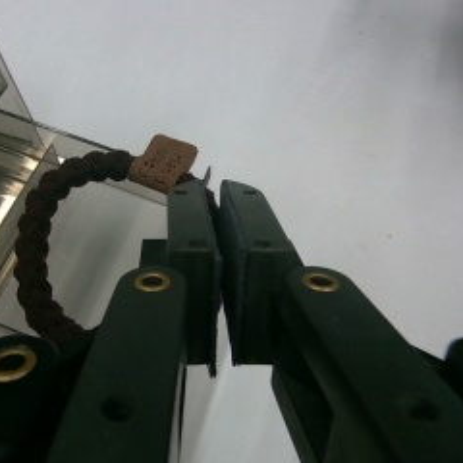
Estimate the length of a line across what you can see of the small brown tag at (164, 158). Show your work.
True size ~ 1.4 cm
Opposite edges: (150, 187), (174, 139)
Size in the image = sqrt((174 - 150)**2 + (187 - 139)**2) = 54 px
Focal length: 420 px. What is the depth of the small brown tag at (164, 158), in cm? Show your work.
Distance from the camera = focal length * true size / size in the image = 420 * 1.4 / 54 = 10.9 cm
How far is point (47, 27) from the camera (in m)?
0.289
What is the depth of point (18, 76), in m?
0.267
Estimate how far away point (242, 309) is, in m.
0.083
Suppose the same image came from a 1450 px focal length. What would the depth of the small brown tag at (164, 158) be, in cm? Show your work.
Distance from the camera = focal length * true size / size in the image = 1450 * 1.4 / 54 = 37.6 cm
